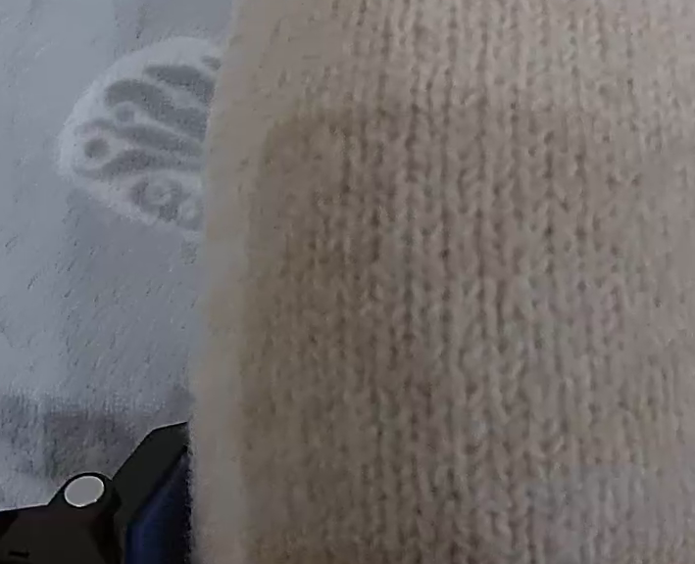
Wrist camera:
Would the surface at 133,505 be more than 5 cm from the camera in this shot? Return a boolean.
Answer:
true
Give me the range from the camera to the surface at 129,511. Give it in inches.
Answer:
It's 3.3 in away.
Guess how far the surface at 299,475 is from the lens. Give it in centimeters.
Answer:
Roughly 8.0 cm from the viewpoint.
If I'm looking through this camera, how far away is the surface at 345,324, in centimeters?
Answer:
Maybe 7.8 cm.
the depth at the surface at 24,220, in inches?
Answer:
The camera is 4.5 in from the surface at 24,220.
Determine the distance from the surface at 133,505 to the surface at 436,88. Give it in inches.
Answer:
3.0 in or so.
